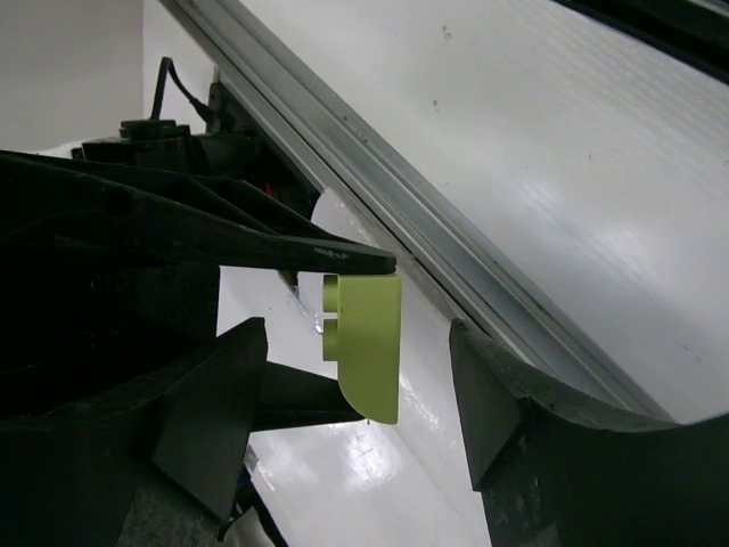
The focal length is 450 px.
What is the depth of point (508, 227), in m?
0.267
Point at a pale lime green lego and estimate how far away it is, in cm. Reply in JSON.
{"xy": [362, 336], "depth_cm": 13.6}
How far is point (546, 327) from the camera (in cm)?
27.2
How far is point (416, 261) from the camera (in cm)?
34.2
